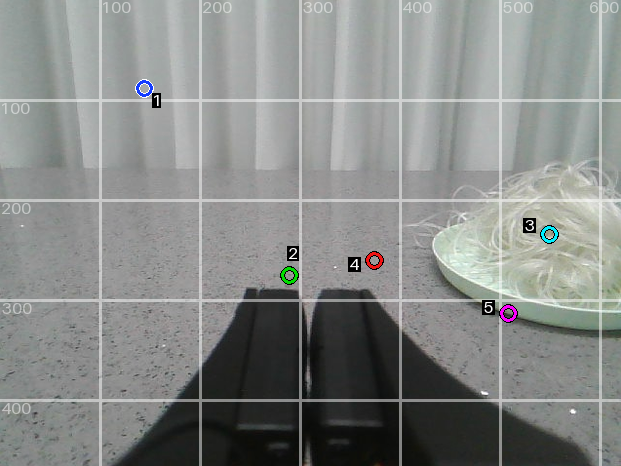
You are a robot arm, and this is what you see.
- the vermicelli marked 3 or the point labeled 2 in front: vermicelli marked 3
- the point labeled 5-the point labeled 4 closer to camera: point labeled 5
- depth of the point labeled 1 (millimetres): 758
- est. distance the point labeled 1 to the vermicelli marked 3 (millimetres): 641
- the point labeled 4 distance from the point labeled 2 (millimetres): 85
